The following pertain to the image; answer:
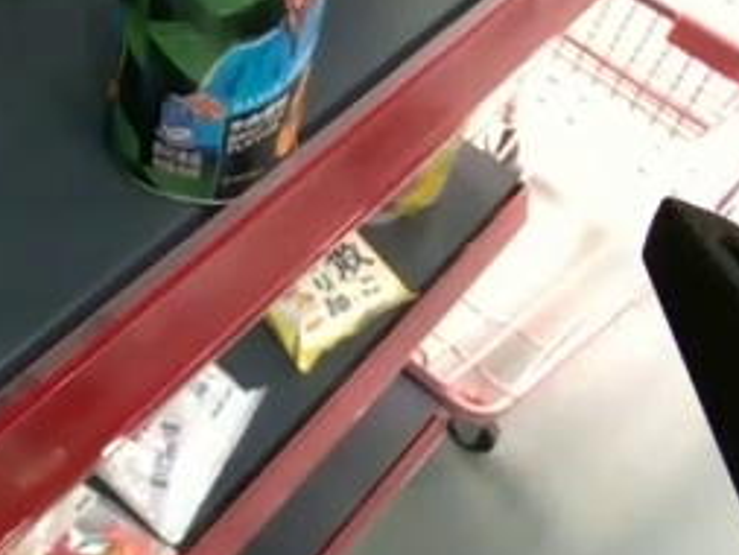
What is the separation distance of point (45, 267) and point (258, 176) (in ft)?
0.262

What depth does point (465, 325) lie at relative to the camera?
4.448ft

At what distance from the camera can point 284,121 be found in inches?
12.44

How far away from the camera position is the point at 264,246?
0.337 meters

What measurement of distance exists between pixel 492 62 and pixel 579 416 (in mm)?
1100

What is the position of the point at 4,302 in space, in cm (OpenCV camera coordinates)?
(-11.1, 0.8, 27.8)

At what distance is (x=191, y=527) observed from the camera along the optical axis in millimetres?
679

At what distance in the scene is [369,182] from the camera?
1.254 feet

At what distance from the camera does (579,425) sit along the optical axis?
146.2cm

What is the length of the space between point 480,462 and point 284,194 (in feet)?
3.560

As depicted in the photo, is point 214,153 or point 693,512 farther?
point 693,512

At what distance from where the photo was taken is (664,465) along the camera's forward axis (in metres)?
1.476

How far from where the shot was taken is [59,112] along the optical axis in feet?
1.086

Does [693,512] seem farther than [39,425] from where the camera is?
Yes

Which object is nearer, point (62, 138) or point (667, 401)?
point (62, 138)

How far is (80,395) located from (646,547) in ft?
4.094

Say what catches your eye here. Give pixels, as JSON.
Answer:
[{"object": "red-rimmed wire cart", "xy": [714, 36]}]

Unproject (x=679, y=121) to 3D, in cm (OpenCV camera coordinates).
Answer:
(26.5, -13.7, 90.0)
